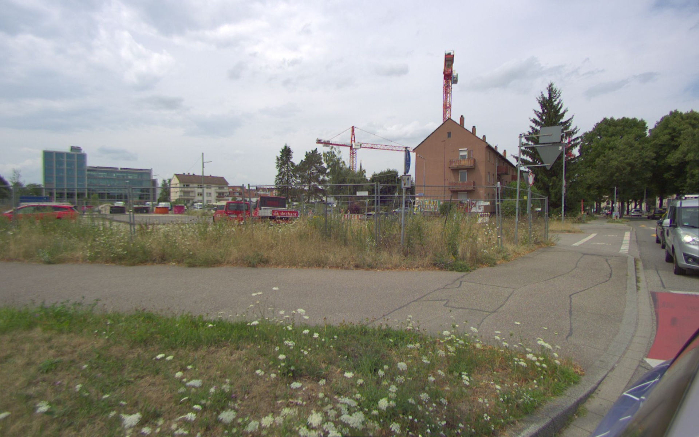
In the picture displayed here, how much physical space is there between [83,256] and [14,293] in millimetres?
3431

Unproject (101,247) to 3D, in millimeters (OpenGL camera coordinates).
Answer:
(-6150, -799, -9124)

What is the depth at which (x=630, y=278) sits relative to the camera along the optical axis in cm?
756

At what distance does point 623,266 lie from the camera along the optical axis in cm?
884

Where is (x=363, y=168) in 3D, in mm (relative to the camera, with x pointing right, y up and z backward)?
(3333, 7957, -65397)

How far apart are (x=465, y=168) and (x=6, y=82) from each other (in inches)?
1920

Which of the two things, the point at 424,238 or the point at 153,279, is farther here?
the point at 424,238

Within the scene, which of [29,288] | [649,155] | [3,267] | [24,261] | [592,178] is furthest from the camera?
[592,178]

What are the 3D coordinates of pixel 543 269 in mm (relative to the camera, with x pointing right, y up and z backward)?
(4561, -1219, -8308)

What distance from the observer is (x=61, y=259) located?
9.06 metres

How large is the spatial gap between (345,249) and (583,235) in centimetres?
1848

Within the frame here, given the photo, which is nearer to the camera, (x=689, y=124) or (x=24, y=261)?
(x=24, y=261)

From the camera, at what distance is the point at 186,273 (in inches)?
303

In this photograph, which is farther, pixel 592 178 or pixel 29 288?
pixel 592 178

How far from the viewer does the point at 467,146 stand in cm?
4706

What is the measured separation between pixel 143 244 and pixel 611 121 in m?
80.9

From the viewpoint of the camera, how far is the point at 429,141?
49.5m

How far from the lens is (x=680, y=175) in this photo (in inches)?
2299

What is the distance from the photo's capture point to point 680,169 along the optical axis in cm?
5809

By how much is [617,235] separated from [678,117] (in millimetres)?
55287

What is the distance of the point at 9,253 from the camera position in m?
9.46

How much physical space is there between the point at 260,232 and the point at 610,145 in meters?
71.9

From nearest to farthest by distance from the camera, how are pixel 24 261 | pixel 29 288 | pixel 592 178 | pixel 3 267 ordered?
1. pixel 29 288
2. pixel 3 267
3. pixel 24 261
4. pixel 592 178
